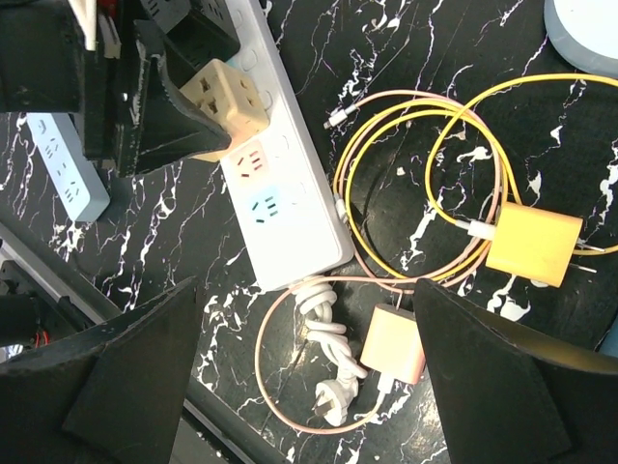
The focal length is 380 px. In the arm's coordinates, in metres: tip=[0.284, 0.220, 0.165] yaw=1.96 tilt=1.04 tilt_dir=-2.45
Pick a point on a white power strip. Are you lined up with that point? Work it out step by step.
White power strip: pixel (296, 237)
Going straight down, the gripper lands at: (400, 279)
Offset right in the picture ≈ -0.073 m
Offset up in the picture ≈ 0.033 m
Picture right, in the arm's axes = (cos(yaw), sin(yaw)) = (cos(1.96), sin(1.96)) = (-0.379, 0.925)
Picture up, in the arm's axes = (-sin(yaw), cos(yaw)) = (-0.925, -0.379)
Move = offset right · picture right + offset up · picture up = -0.073 · (-0.379, 0.925) + 0.033 · (-0.925, -0.379) = (-0.003, -0.080) m
New position = tip + move = (0.284, 0.220) + (-0.003, -0.080) = (0.281, 0.140) m
Length of the move = √((-0.003)² + (-0.080)²) = 0.080 m
Lined up (within 0.02 m)? 0.080 ≥ 0.02, so no
